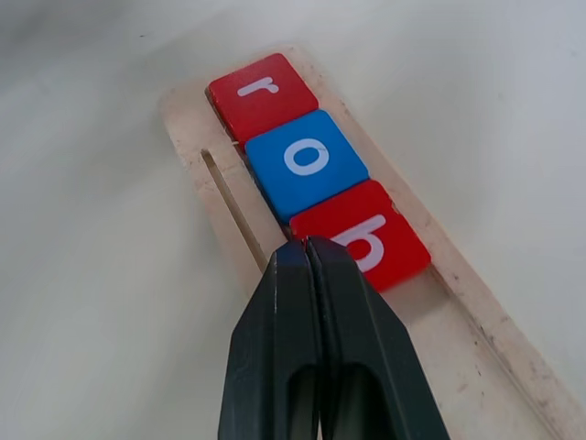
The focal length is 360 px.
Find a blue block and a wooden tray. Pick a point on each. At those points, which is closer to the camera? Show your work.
Blue block: at (304, 162), depth ≈ 11.7 cm
Wooden tray: at (495, 389), depth ≈ 9.4 cm
Depths: 9.4 < 11.7
Answer: wooden tray
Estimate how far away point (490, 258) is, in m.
0.112
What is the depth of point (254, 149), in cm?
12.1
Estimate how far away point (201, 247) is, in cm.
12.6
